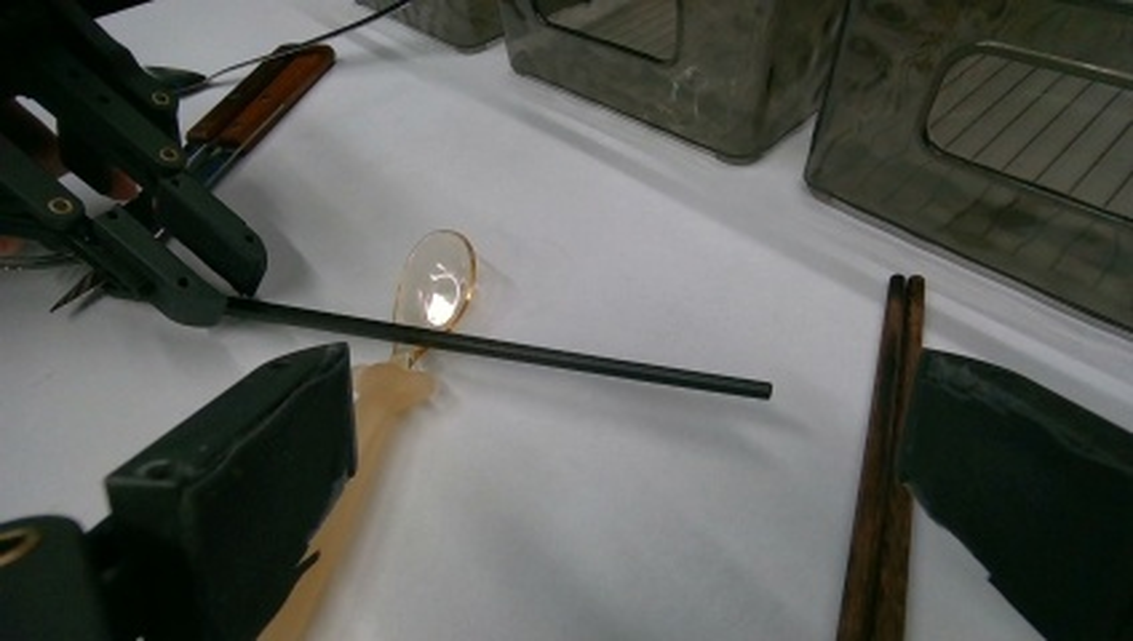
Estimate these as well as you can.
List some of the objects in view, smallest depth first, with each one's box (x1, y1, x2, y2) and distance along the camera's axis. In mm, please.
- brown wooden chopstick: [836, 275, 925, 641]; 120 mm
- clear plastic spoon: [259, 230, 476, 641]; 202 mm
- transparent gray plastic bin: [500, 0, 844, 163]; 203 mm
- transparent gray plastic bin: [807, 0, 1133, 331]; 209 mm
- brown wooden handle knife: [214, 45, 334, 152]; 319 mm

